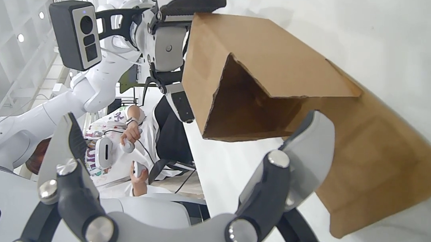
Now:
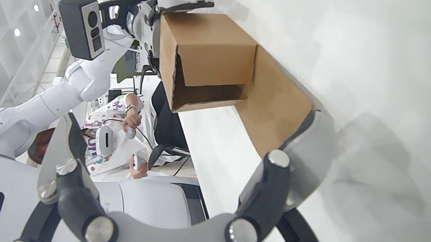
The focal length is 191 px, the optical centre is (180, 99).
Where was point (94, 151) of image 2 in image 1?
[93, 162]
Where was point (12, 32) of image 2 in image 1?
[16, 38]
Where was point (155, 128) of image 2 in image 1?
[157, 141]
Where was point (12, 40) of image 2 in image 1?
[16, 45]
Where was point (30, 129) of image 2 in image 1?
[30, 139]
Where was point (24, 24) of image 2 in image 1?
[29, 30]
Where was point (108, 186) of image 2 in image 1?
[107, 201]
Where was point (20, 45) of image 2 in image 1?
[23, 50]
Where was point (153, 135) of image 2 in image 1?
[154, 148]
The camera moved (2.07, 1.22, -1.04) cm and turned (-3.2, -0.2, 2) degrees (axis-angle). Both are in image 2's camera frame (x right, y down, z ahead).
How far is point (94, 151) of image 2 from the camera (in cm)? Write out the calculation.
In image 1: (93, 162)
Lens distortion: small
Corrected for the turn = (93, 162) rotated by (3.2, 0.2, -2) degrees = (97, 153)
Disparity in x = 97 - 94 = 3 px, too small to triangulate
Depth ≈ 99.2 cm
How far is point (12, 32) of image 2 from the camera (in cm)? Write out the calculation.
In image 1: (16, 38)
Lens distortion: too large to triangulate
Depth ≈ 484.5 cm
